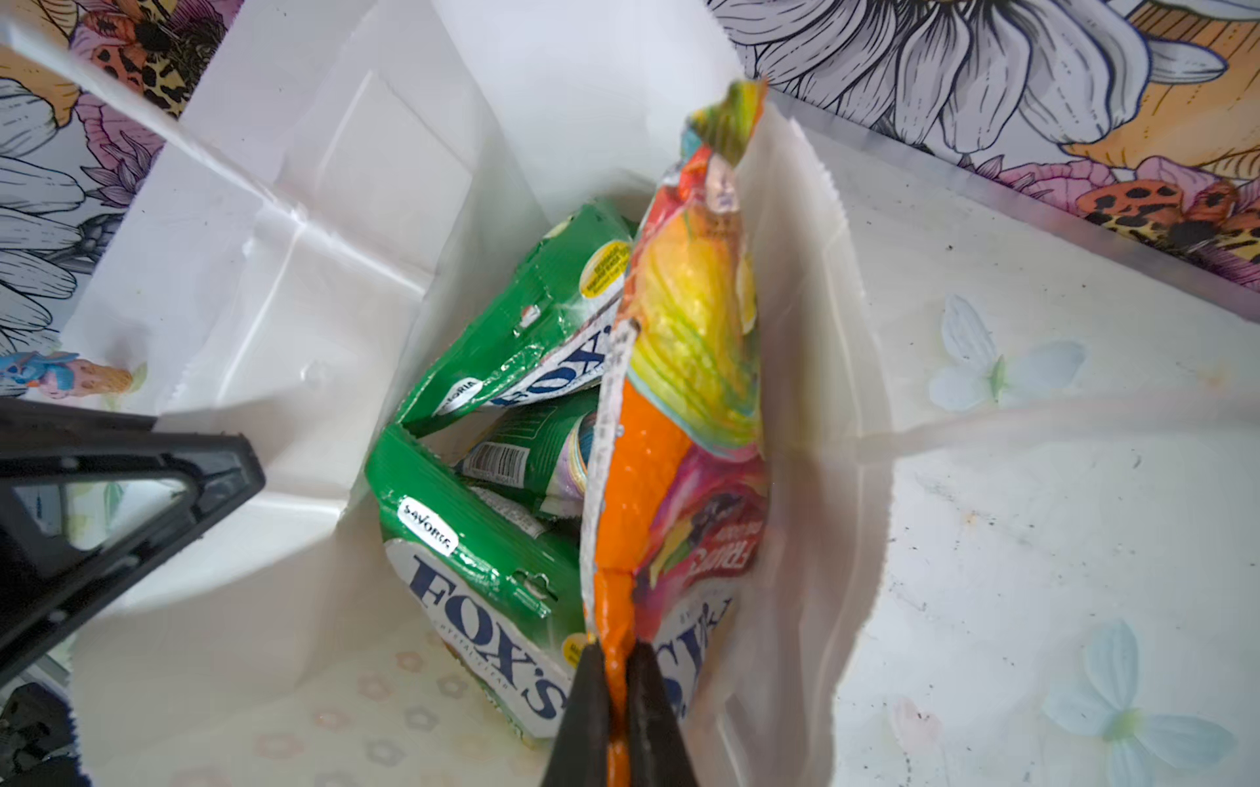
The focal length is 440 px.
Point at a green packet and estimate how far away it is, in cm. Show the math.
Location: (527, 353)
Opposite edges: (492, 302), (586, 384)
Apparent size = √((586 − 492)² + (384 − 302)²) = 125 px
Real size ≈ 4.5 cm
Distance from the camera = focal length × real size / apparent size = 440 × 4.5 / 125 = 15.8 cm
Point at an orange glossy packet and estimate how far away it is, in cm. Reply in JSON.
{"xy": [676, 493], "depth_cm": 8.7}
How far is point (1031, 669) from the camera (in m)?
0.317
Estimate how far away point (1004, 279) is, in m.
0.343
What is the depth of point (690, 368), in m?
0.083
